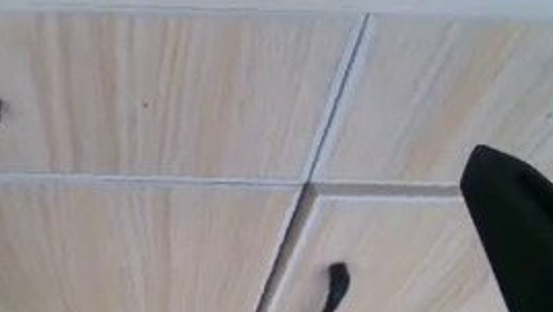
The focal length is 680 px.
Quick one: depth of pixel <403, 166>?
41.4 cm
Quick one: depth of pixel <1, 96>?
30.5 cm
Quick one: depth of pixel <413, 273>?
55.3 cm
Quick one: depth of pixel <531, 54>?
33.9 cm
Quick one: depth of pixel <304, 149>?
38.4 cm
Quick one: depth of pixel <391, 25>?
30.8 cm
